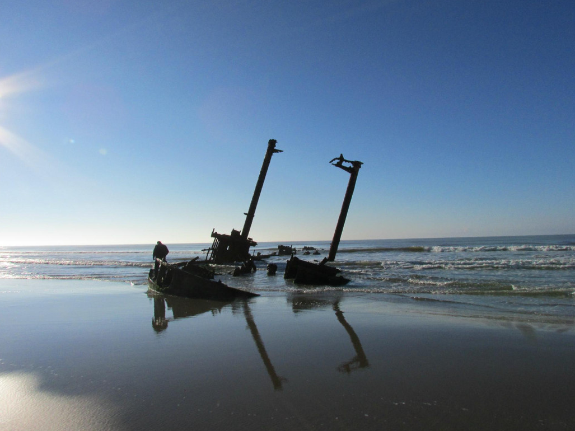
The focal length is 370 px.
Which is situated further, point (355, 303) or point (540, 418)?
point (355, 303)

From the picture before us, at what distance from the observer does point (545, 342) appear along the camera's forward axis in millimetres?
5283

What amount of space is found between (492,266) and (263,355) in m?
17.6

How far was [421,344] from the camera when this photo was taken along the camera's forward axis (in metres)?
5.19

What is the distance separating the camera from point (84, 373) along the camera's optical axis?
420 centimetres

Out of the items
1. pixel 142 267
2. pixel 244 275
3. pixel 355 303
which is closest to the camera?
pixel 355 303

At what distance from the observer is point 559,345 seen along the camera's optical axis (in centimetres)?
514

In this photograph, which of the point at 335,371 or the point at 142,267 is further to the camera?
the point at 142,267

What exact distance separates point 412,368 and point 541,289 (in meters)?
8.97

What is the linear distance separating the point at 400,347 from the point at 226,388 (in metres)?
2.57

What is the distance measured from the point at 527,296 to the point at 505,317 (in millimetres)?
3536

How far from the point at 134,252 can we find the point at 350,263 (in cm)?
6379

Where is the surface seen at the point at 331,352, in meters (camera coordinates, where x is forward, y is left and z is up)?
(4.81, -0.56, -1.78)

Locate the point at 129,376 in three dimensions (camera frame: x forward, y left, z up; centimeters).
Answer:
(402, 172, -176)

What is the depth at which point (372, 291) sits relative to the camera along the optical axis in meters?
11.6

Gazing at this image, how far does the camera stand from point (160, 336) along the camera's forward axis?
5947 millimetres

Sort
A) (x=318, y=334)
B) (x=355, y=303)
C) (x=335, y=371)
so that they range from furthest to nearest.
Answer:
(x=355, y=303)
(x=318, y=334)
(x=335, y=371)

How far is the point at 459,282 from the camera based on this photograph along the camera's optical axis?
13.0 m

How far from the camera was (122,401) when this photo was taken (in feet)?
11.0

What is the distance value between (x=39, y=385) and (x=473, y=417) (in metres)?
4.14

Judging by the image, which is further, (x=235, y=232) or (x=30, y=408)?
(x=235, y=232)

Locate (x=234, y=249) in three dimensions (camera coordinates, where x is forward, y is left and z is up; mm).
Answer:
(19657, 2821, -1805)

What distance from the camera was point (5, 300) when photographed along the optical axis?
1065 centimetres
